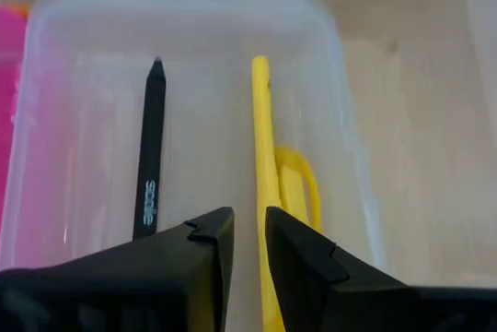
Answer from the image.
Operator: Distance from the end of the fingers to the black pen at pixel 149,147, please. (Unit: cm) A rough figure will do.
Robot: 6 cm
